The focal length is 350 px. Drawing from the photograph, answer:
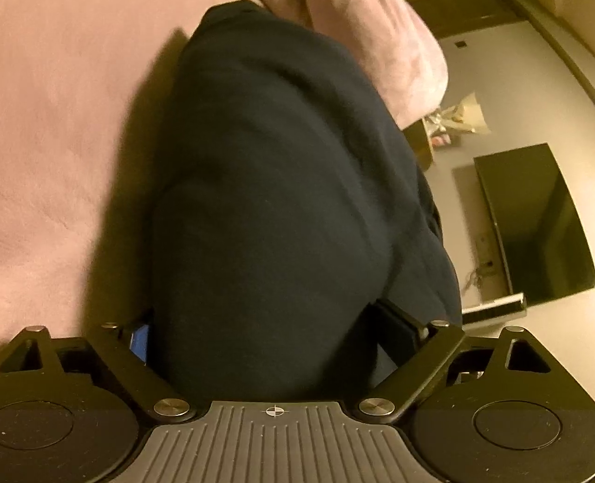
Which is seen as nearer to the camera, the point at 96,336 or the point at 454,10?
the point at 96,336

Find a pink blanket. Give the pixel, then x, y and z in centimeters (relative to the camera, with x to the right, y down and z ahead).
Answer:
(366,18), at (11.5, -35.0, 45.6)

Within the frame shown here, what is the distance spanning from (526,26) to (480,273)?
2.308 metres

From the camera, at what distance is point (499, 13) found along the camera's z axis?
2.213 metres

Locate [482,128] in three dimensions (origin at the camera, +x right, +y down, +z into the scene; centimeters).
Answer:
(114.2, -66.7, 180.6)

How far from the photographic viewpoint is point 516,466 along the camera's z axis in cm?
4.0

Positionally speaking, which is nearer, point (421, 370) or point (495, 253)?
point (421, 370)

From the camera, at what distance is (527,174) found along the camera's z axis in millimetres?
1681

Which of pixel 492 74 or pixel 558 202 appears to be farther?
pixel 492 74

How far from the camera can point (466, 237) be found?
5.895 ft

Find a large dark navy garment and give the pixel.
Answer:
(272,193)

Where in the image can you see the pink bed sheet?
[17, 125]

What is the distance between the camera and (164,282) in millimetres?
110

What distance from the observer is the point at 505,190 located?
5.635ft

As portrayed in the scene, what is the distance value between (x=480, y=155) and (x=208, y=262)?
224.0 centimetres

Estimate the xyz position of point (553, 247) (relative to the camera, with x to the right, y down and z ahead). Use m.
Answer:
(1.395, 0.057, 1.497)

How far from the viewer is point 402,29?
1.646 ft

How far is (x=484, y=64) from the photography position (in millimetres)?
2133

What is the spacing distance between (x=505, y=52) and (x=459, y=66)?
0.467 metres

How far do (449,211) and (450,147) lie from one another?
456 millimetres

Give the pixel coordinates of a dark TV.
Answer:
(541, 222)
